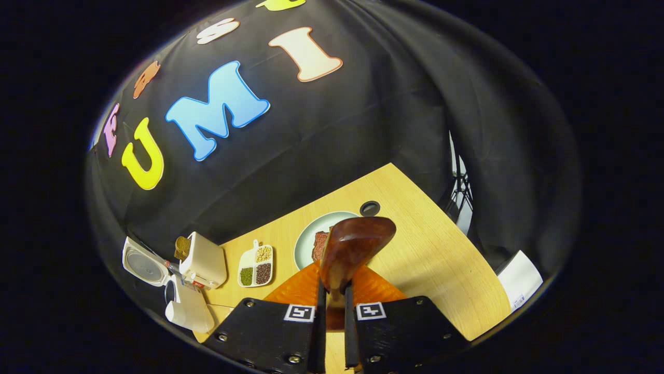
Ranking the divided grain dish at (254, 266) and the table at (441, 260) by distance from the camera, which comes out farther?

the divided grain dish

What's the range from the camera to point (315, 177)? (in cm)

60.6 cm

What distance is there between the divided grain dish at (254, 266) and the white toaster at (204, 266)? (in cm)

18.3 cm

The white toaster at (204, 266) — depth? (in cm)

34.8 cm

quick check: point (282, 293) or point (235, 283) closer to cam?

point (282, 293)

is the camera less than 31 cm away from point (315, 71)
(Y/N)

N

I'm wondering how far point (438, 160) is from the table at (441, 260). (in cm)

48.2 cm

